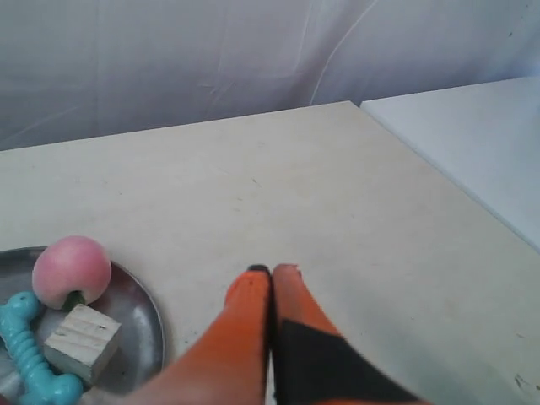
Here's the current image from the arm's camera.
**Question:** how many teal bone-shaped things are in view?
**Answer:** There is one.

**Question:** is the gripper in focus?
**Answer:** No, it's blurry.

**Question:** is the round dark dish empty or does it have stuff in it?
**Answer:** It has several objects in it.

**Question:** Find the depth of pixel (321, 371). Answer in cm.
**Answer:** 6.8 cm

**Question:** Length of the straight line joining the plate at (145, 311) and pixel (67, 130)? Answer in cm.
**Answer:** 47.9 cm

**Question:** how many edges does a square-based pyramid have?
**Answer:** It has eight edges.

